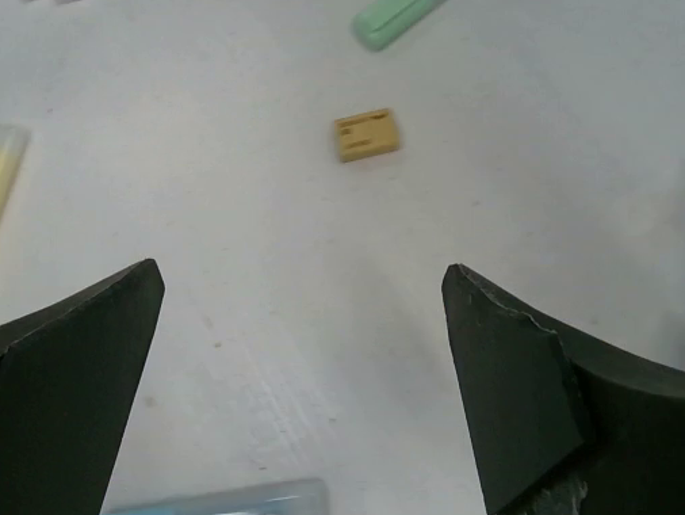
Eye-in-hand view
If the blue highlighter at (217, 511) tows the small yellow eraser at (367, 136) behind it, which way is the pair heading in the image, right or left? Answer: Left.
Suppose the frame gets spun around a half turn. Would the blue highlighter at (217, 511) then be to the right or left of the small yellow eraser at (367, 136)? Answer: Right.
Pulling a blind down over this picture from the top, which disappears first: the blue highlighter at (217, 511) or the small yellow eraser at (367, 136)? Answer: The small yellow eraser.
